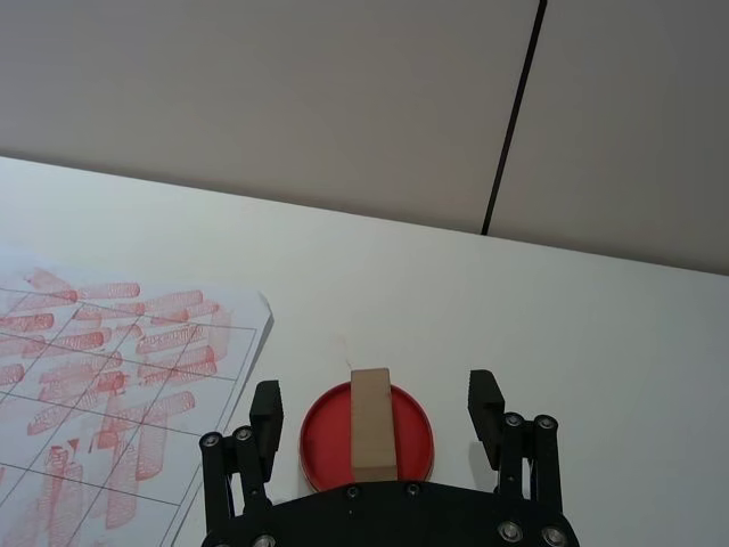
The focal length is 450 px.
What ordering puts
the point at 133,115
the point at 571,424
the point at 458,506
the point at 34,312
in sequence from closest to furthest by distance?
1. the point at 458,506
2. the point at 571,424
3. the point at 34,312
4. the point at 133,115

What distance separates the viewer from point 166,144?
0.382m

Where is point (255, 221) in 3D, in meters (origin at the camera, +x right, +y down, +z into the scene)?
(-0.086, -0.040, 0.348)

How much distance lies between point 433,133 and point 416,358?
6.49 inches

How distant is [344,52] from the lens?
0.306 metres

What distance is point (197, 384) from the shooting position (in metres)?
0.251

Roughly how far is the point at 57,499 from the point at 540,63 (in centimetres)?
35.9

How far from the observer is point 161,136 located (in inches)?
14.90

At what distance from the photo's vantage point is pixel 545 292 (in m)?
0.313

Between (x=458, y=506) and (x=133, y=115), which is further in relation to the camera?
(x=133, y=115)

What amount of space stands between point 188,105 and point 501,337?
29.7 cm

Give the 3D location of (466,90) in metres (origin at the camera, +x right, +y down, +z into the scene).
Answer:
(0.068, -0.125, 0.304)

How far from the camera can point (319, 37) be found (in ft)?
0.995

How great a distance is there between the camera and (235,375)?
0.256 meters

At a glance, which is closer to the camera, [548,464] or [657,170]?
[548,464]

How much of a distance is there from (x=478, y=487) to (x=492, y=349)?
0.085 metres

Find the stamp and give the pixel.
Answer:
(373,422)

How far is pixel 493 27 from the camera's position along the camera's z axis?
0.278 metres
